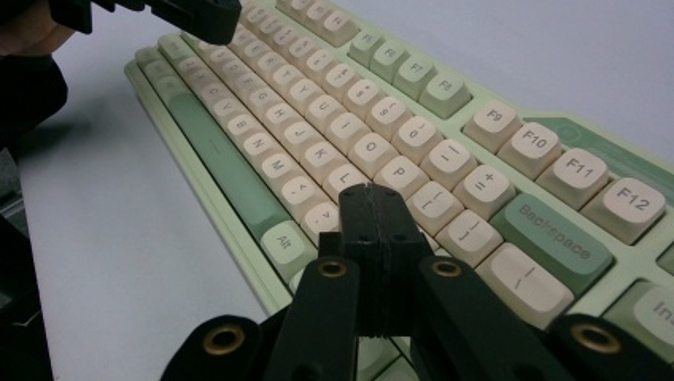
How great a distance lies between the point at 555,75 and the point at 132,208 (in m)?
0.262

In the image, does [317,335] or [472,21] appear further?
[472,21]

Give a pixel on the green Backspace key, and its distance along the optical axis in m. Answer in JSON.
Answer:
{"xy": [552, 230], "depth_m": 0.118}

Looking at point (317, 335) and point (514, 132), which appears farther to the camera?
point (514, 132)

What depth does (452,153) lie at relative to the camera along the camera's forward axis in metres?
0.143

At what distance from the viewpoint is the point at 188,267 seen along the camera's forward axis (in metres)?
0.174

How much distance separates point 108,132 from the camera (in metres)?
0.246

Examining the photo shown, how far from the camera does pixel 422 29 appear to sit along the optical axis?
0.251 metres

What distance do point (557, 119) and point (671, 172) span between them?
0.043m

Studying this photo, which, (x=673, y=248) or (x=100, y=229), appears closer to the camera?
(x=673, y=248)

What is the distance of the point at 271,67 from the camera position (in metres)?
0.204

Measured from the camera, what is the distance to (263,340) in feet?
0.184

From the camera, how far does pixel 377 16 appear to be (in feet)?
0.886

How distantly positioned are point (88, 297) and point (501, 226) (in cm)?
19.7

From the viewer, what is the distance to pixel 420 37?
9.69 inches

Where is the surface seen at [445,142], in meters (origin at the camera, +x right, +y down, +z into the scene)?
(0.046, -0.020, 0.147)

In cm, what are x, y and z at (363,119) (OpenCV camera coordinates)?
(1.3, -3.5, 17.2)

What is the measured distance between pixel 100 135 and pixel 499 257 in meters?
0.265
